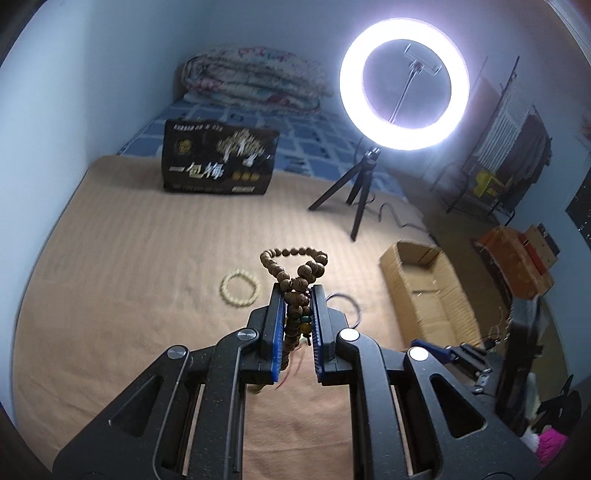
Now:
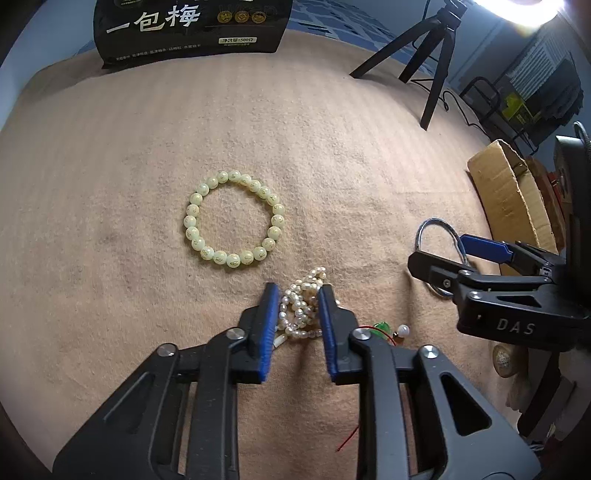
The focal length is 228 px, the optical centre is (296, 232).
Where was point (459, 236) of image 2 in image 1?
[356, 303]
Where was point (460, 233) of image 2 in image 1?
[359, 301]
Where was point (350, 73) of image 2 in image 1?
[307, 208]
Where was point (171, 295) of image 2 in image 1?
[215, 312]
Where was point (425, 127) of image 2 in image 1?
[353, 239]
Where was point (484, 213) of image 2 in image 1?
[387, 288]
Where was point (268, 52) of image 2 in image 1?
[260, 195]
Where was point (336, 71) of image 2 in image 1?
[298, 208]
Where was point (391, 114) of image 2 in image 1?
[327, 236]
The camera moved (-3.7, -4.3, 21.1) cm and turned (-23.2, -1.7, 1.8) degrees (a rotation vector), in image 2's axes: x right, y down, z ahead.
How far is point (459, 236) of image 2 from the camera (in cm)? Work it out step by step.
Match in image 1: (356, 303)
Lens distortion: too large to triangulate
Estimated depth: about 17.5 cm
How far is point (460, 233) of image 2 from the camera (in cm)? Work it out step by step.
Match in image 1: (359, 301)
Lens distortion: too large to triangulate
Estimated depth: about 18.0 cm
